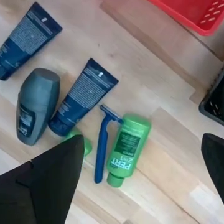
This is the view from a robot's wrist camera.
> Gripper-to-razor near column 101, row 146 alignment offset, please. I need it in cm. Round it. Spell it out.
Five centimetres to the left; eight centimetres down
> How far do the arm's fingertips sit from the grey oval bottle near column 33, row 105 in cm? Round it. Spell it out.
Eighteen centimetres
> Would the hand remain short of the razor near column 101, row 146 following a 20 centimetres forward move along its axis?
No
